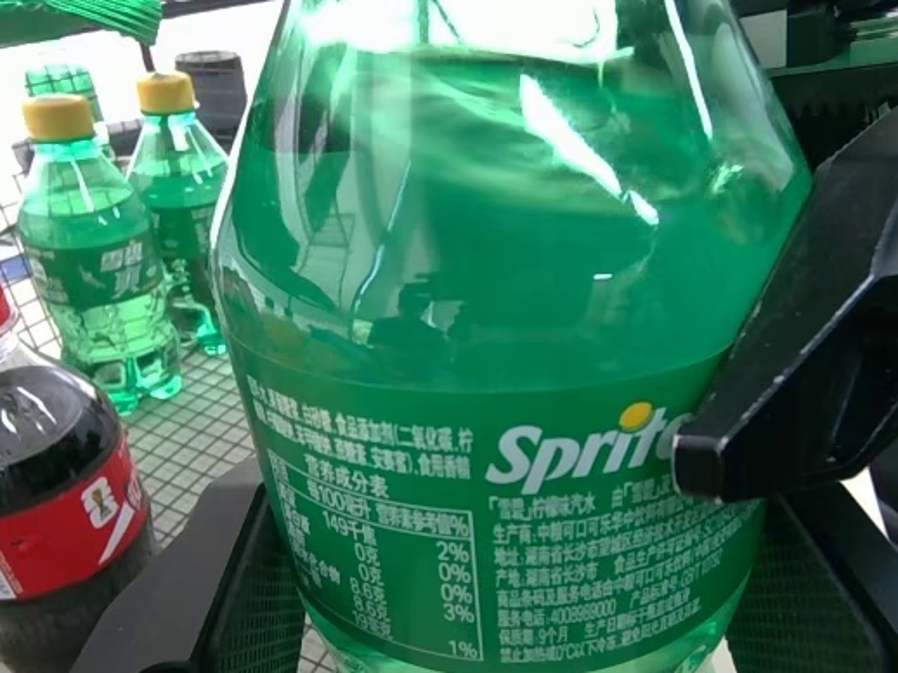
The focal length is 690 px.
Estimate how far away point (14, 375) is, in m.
0.197
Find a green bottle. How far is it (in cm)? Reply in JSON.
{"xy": [84, 224], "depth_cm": 31.5}
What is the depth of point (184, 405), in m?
0.394
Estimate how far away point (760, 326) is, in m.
0.059
